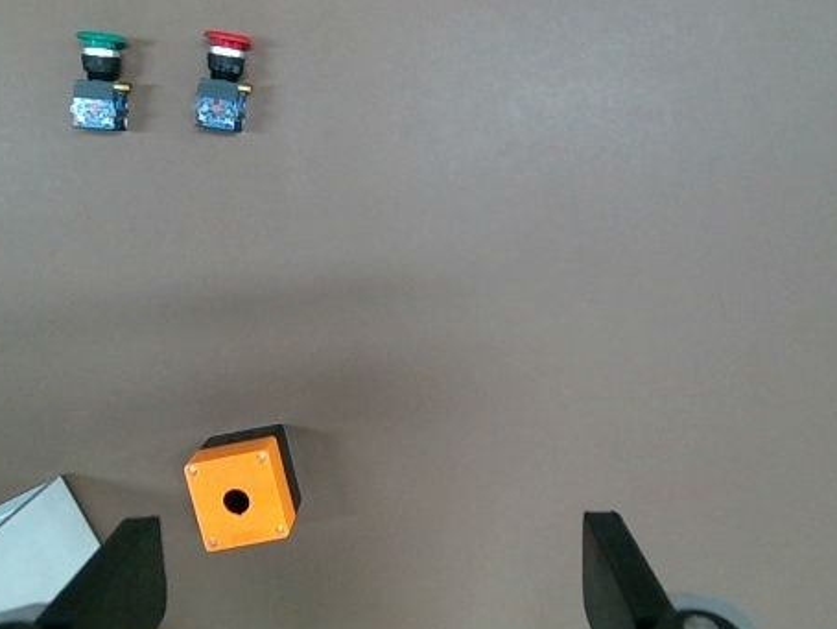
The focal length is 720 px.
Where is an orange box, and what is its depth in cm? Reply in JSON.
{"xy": [242, 484], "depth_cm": 58.5}
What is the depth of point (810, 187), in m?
0.60
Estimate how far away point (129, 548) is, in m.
0.14
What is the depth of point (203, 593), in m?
0.67
